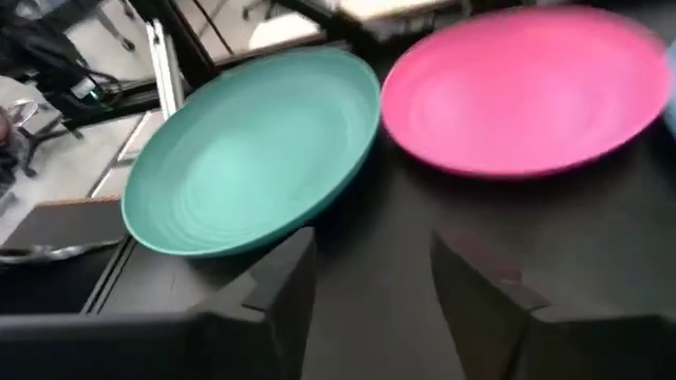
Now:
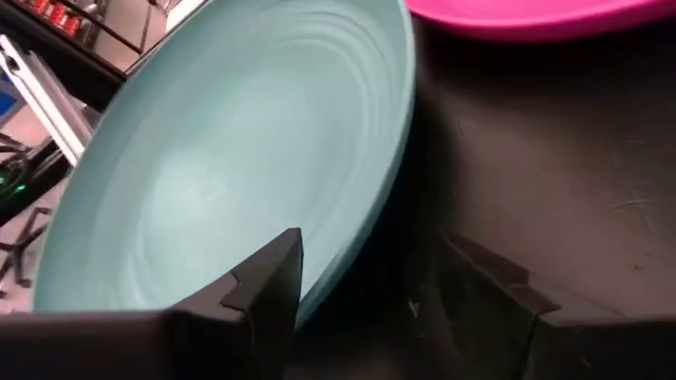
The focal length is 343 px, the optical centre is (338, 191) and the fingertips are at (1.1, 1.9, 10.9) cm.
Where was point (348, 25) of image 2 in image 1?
[359, 103]
